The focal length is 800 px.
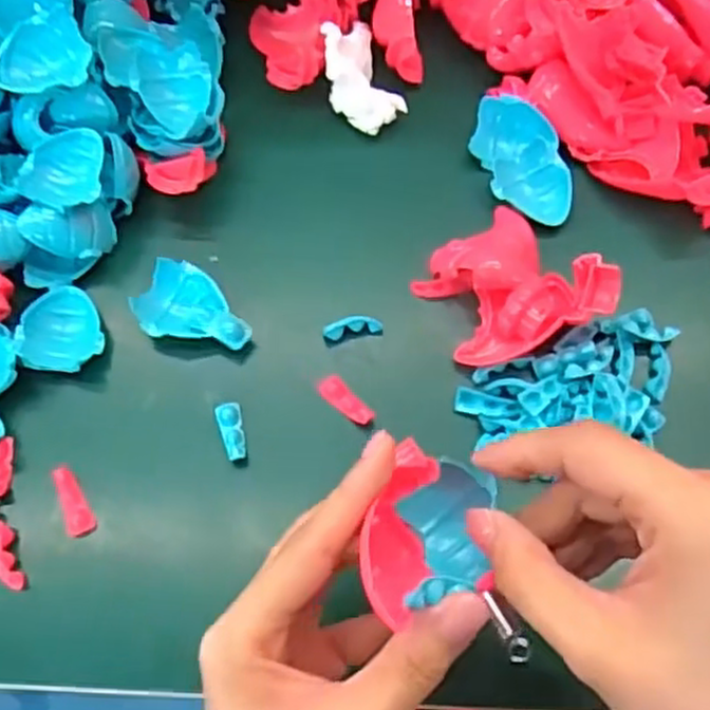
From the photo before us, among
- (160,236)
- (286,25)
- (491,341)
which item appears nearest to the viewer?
(491,341)

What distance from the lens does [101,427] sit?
374 mm

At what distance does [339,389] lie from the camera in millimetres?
372

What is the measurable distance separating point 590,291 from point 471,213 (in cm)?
8.8

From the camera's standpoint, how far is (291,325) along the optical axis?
397mm

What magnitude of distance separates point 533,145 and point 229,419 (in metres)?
0.210

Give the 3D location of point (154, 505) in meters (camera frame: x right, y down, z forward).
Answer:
(-0.089, 0.067, 0.357)

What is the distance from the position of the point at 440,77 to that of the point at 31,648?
1.171 feet

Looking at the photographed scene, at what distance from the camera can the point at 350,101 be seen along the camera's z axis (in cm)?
43.3

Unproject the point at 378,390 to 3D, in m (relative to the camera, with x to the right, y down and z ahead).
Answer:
(0.011, 0.016, 0.375)

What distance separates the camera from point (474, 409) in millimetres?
368

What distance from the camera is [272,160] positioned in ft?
1.429

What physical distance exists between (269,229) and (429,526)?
0.670ft

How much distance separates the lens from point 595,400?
0.361 m

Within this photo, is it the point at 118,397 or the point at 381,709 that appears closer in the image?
the point at 381,709

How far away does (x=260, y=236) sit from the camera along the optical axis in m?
0.423

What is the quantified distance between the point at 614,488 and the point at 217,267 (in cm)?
25.3

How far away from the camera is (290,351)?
390 mm

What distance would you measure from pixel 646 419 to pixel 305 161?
22.2 cm

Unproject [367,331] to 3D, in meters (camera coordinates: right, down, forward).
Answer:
(0.006, -0.012, 0.388)

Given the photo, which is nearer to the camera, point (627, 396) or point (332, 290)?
point (627, 396)

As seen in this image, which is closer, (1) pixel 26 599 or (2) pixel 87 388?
(1) pixel 26 599

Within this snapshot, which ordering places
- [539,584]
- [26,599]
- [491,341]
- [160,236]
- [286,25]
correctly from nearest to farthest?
[539,584] < [26,599] < [491,341] < [160,236] < [286,25]
